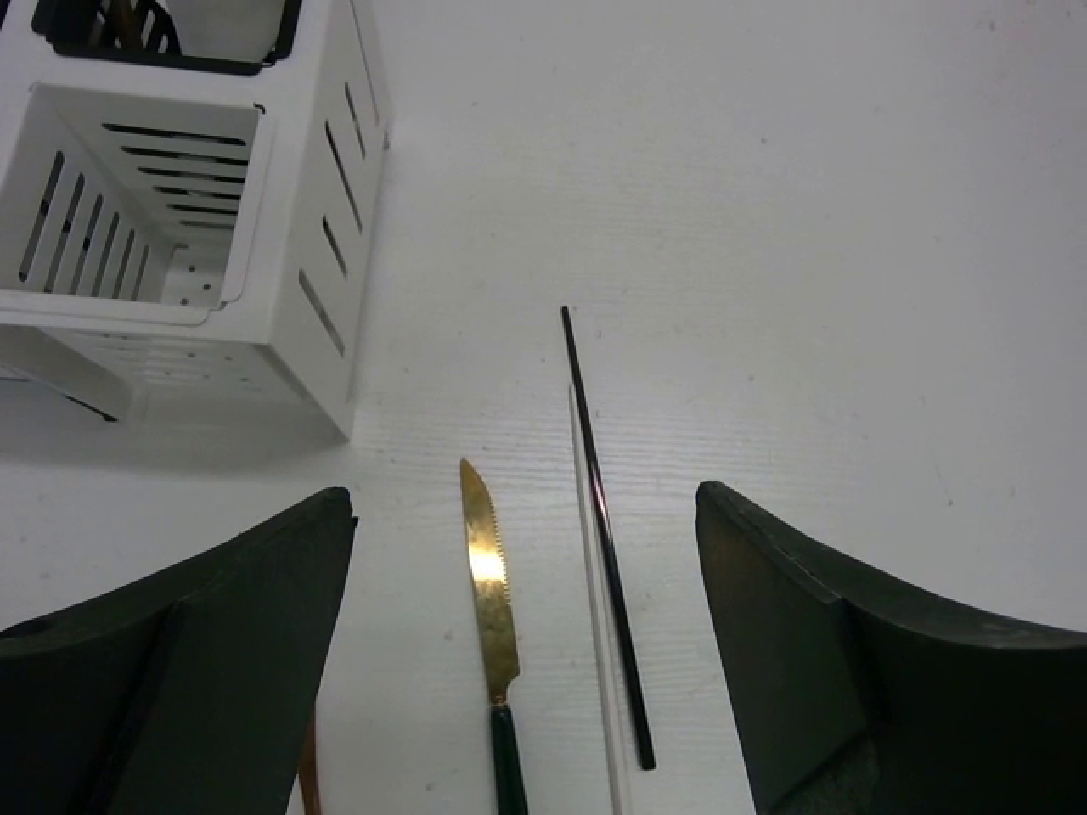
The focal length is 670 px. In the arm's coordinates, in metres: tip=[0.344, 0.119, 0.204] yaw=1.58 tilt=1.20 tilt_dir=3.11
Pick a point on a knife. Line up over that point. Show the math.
Knife: pixel (481, 525)
Spot straight below the gripper: (501, 573)
Offset right in the image ≈ -0.010 m
Offset up in the image ≈ 0.023 m
Image right, in the arm's axes = (cos(yaw), sin(yaw)) = (cos(1.58), sin(1.58)) = (-0.009, 1.000)
Image up, in the arm's axes = (-sin(yaw), cos(yaw)) = (-1.000, -0.009)
Move = offset right × image right + offset up × image up = -0.010 × (-0.009, 1.000) + 0.023 × (-1.000, -0.009) = (-0.023, -0.010) m
New position = tip + move = (0.344, 0.119) + (-0.023, -0.010) = (0.321, 0.109) m
Length of the move = √((-0.023)² + (-0.010)²) = 0.025 m
Lined up before moving (within 0.02 m)? 0.025 ≥ 0.02, so no
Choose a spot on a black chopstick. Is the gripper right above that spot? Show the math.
Black chopstick: pixel (639, 717)
Spot straight below the gripper: (501, 573)
Offset right in the image ≈ 0.064 m
Offset up in the image ≈ -0.065 m
Image right, in the arm's axes = (cos(yaw), sin(yaw)) = (cos(1.58), sin(1.58)) = (-0.009, 1.000)
Image up, in the arm's axes = (-sin(yaw), cos(yaw)) = (-1.000, -0.009)
Move = offset right × image right + offset up × image up = 0.064 × (-0.009, 1.000) + (-0.065) × (-1.000, -0.009) = (0.064, 0.065) m
New position = tip + move = (0.344, 0.119) + (0.064, 0.065) = (0.408, 0.184) m
Length of the move = √(0.064² + 0.065²) = 0.091 m
Lined up (within 0.02 m)? 0.091 ≥ 0.02, so no
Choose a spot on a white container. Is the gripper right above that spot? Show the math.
White container: pixel (187, 211)
Spot straight below the gripper: (501, 573)
Offset right in the image ≈ -0.141 m
Offset up in the image ≈ 0.148 m
Image right, in the arm's axes = (cos(yaw), sin(yaw)) = (cos(1.58), sin(1.58)) = (-0.009, 1.000)
Image up, in the arm's axes = (-sin(yaw), cos(yaw)) = (-1.000, -0.009)
Move = offset right × image right + offset up × image up = -0.141 × (-0.009, 1.000) + 0.148 × (-1.000, -0.009) = (-0.147, -0.142) m
New position = tip + move = (0.344, 0.119) + (-0.147, -0.142) = (0.197, -0.023) m
Length of the move = √((-0.147)² + (-0.142)²) = 0.204 m
Lined up (within 0.02 m)? 0.204 ≥ 0.02, so no
